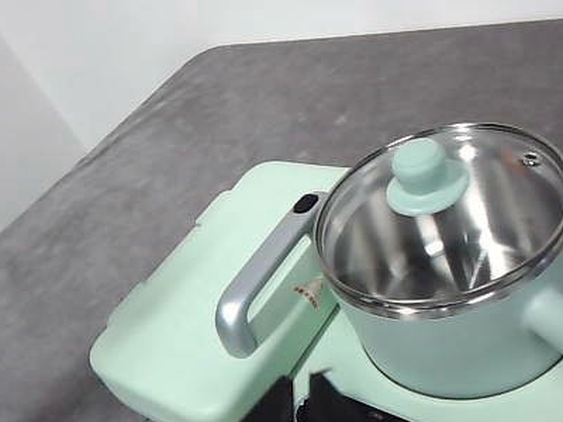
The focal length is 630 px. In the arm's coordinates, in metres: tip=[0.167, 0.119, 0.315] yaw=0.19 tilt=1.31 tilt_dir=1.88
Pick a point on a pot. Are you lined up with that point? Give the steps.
Pot: at (442, 239)
Going straight down, the gripper lands: below the image
Gap right in the image ≈ 0.027 m
Gap up in the image ≈ 0.215 m
Image right, in the arm's axes = (cos(yaw), sin(yaw)) = (cos(0.19), sin(0.19)) = (0.982, 0.189)
Image up, in the arm's axes = (-sin(yaw), cos(yaw)) = (-0.189, 0.982)
Move = gap right × image right + gap up × image up = 0.027 × (0.982, 0.189) + 0.215 × (-0.189, 0.982) = (-0.014, 0.216) m
Goal = tip + move = (0.167, 0.119) + (-0.014, 0.216) = (0.153, 0.335) m
Length of the move = √((-0.014)² + 0.216²) = 0.216 m
Lined up (within 0.02 m)? 0.216 ≥ 0.02, so no
